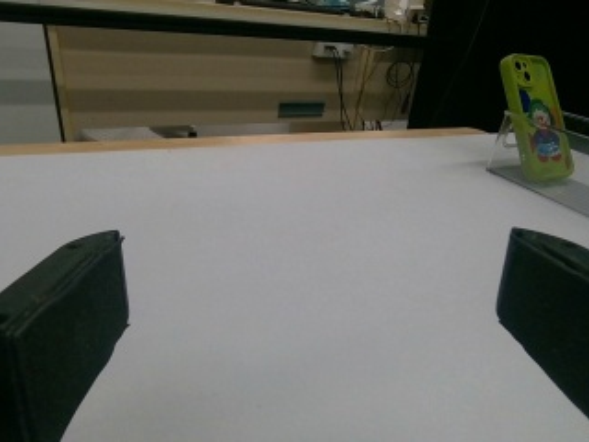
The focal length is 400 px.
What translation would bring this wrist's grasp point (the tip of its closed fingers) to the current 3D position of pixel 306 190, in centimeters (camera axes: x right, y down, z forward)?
(0.8, -3.6, 27.7)

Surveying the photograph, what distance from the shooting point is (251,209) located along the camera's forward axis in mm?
342

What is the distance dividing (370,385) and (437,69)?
1.548m

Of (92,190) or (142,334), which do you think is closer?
(142,334)

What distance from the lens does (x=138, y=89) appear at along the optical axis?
4.448ft

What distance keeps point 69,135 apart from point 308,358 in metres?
1.405

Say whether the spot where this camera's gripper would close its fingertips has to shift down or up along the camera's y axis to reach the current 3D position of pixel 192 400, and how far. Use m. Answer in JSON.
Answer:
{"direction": "down", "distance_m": 0.073}

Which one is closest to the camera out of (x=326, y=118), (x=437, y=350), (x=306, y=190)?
(x=437, y=350)

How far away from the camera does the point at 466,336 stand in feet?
0.775

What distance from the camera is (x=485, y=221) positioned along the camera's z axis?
1.235 feet

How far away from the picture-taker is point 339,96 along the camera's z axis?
1718 mm

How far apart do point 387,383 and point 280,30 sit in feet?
3.814

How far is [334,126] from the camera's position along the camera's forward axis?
178.9 centimetres

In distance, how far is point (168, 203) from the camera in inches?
12.95

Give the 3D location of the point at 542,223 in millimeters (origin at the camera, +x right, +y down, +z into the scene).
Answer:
(233, 3, 391)

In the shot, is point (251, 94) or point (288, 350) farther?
point (251, 94)

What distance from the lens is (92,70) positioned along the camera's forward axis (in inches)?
49.77

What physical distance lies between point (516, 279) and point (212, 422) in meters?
0.132

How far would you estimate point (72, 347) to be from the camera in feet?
0.219

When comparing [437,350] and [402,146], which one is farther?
[402,146]

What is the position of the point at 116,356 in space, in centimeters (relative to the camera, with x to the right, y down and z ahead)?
(-8.6, 6.6, 18.7)

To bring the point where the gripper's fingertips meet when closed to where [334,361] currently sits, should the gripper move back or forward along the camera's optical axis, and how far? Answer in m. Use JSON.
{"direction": "forward", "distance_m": 0.092}

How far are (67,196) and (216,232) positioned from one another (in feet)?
0.439

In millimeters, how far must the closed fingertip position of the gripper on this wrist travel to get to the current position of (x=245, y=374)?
105

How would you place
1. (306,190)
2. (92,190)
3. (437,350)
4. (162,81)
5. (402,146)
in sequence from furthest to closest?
(162,81) → (402,146) → (306,190) → (92,190) → (437,350)

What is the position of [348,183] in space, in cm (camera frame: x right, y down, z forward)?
(5.6, -3.9, 41.9)

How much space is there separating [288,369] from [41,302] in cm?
15.3
